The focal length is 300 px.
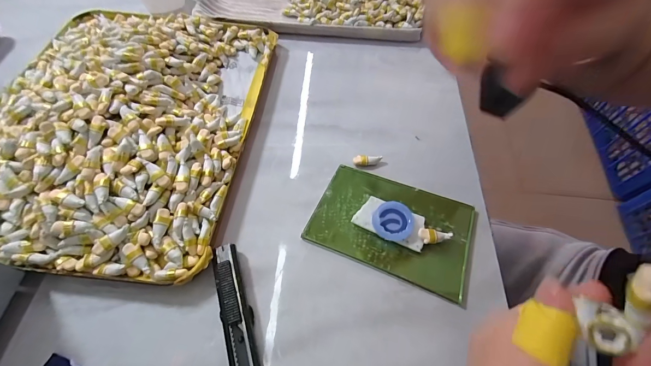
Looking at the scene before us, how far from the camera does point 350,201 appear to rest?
0.214 metres

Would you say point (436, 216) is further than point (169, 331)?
Yes

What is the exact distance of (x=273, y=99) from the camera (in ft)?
0.869

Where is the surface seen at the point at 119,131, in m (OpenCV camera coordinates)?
(-0.136, -0.034, 0.201)

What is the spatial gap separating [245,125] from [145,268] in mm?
123

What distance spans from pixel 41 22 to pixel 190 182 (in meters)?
0.285

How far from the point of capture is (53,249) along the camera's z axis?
0.595ft

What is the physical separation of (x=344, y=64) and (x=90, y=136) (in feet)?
0.703

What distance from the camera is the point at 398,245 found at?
0.654ft

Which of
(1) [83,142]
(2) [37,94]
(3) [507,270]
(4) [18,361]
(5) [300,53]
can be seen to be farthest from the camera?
(3) [507,270]

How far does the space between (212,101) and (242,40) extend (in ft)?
0.264

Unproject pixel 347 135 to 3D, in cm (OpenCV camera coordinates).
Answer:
(1.8, -3.9, 25.1)

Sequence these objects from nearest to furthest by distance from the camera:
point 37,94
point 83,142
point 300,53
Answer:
1. point 83,142
2. point 37,94
3. point 300,53

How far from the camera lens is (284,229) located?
207 millimetres

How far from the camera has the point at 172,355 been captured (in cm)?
16.9

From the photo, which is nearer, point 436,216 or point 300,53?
point 436,216

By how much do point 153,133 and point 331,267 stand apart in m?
0.148

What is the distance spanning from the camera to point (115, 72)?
0.222 m

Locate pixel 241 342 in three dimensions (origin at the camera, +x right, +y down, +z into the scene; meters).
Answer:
(-0.046, 0.087, 0.167)

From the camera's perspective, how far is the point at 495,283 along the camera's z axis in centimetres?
19.1

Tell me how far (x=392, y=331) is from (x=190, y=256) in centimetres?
13.0

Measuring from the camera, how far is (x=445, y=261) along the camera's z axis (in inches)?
7.67

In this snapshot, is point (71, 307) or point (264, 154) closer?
point (71, 307)
